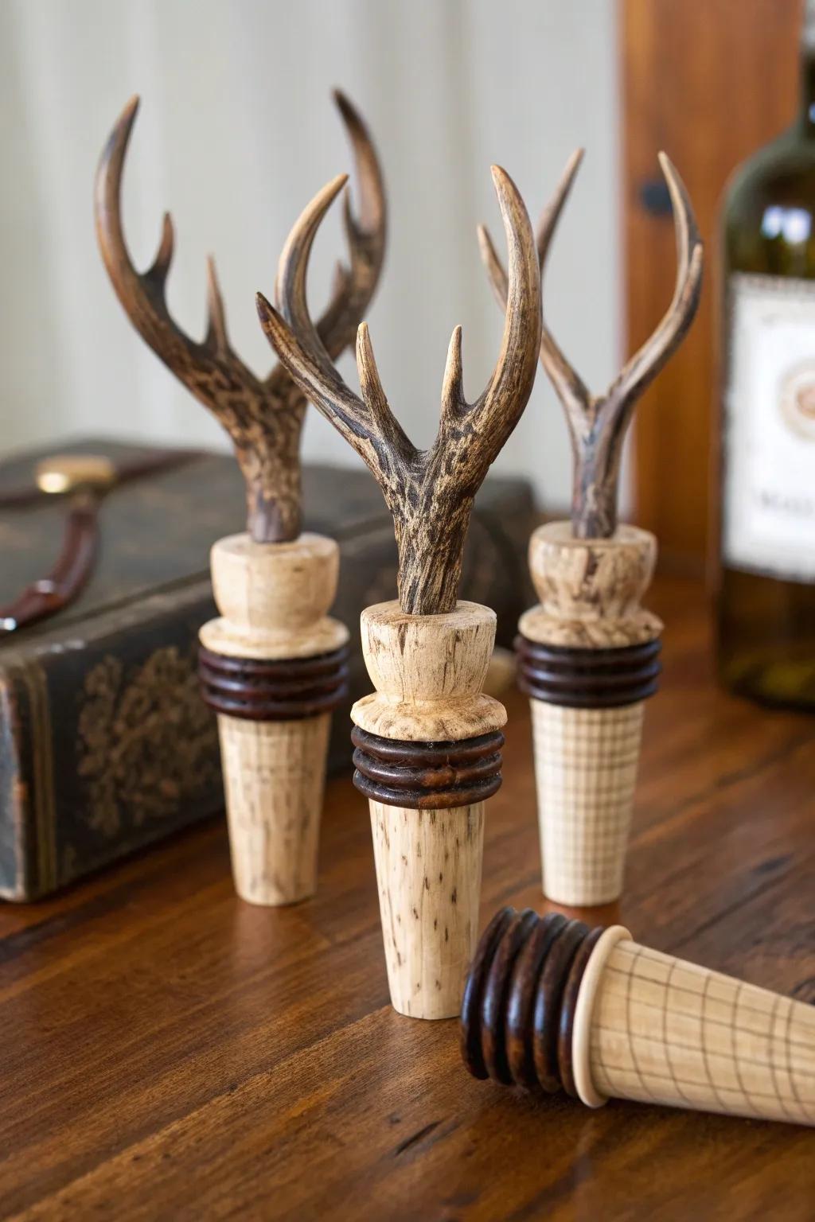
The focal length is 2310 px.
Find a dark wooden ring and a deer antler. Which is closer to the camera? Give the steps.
Dark wooden ring: at (524, 998), depth ~ 39.7 cm
Deer antler: at (215, 359), depth ~ 45.9 cm
Comparison: 39.7 < 45.9
Closer to the camera: dark wooden ring
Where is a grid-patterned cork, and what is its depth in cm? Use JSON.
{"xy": [586, 698], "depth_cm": 46.4}
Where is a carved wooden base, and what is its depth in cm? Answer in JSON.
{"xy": [428, 793], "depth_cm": 41.4}
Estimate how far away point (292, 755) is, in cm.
47.4
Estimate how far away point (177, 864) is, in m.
0.511
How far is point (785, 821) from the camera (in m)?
0.524
